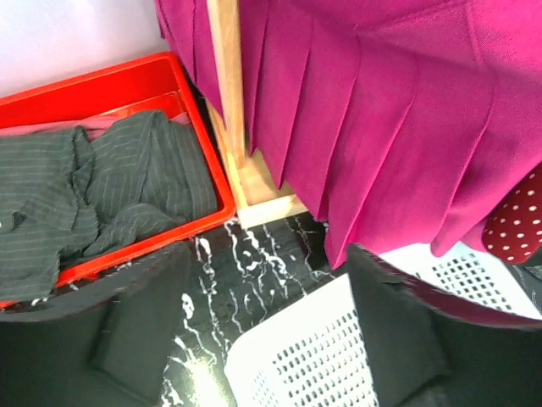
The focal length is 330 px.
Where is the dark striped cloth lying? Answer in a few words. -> In the red bin
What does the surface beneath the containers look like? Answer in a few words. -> Black with white marble-like veins
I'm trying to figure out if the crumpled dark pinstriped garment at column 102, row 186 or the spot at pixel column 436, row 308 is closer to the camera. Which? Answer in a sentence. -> Checking the crumpled dark pinstriped garment at column 102, row 186 against the spot at pixel column 436, row 308, the one with less depth is the spot at pixel column 436, row 308.
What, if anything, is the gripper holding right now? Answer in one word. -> Nothing
